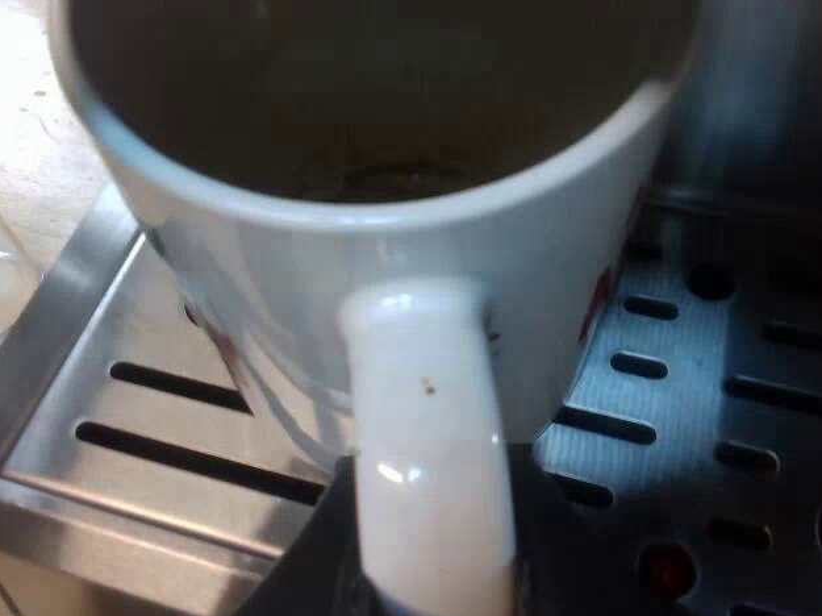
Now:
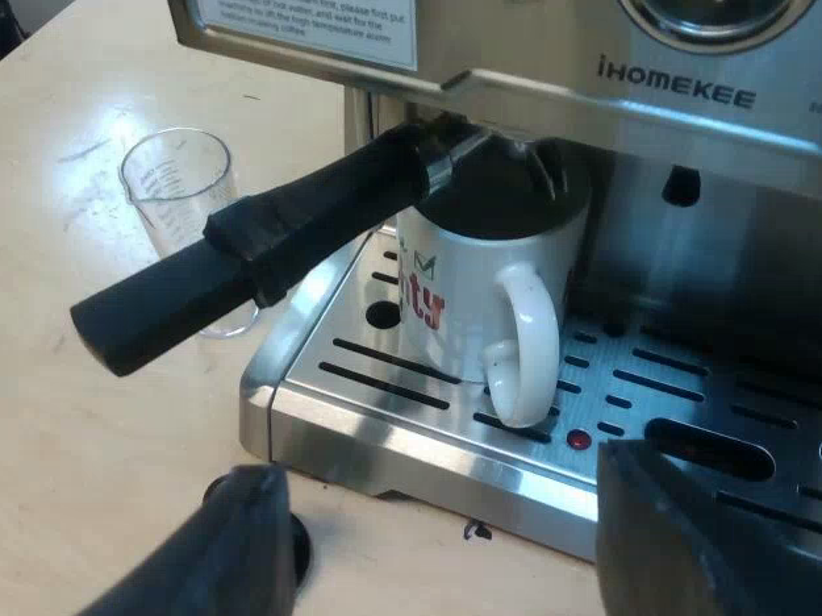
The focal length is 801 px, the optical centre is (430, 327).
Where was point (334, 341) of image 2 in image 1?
[114, 370]
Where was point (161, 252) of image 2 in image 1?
out of view
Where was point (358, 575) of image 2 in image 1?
out of view
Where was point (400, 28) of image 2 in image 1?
out of view
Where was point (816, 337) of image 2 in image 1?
out of view
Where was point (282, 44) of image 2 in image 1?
out of view
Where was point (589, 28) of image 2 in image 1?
out of view
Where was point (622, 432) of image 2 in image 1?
[766, 538]
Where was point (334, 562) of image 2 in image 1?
out of view
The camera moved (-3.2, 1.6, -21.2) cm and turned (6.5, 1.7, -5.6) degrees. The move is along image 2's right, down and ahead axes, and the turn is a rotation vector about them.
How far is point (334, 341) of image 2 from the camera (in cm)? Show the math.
Same point in image 1: (114, 370)
Lens distortion: small
Corrected for the turn = (114, 370) rotated by (-6.5, -1.7, 5.6) degrees = (75, 430)
Parallax in x = 75 - 334 = -259 px
Pixels from centre = 75 - 430 = -355 px
Depth = (focal length * move right - pixels from centre * move ahead) / parallax = (801 * (-3.2) - (-355) * (-21.2)) / (-259) = (-2563.2 - 7526) / (-259) = -10089.2 / (-259) = 39.0 cm
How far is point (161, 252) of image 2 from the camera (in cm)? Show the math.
Same point in image 1: out of view, so can't triangulate
Depth ~ 41.1 cm
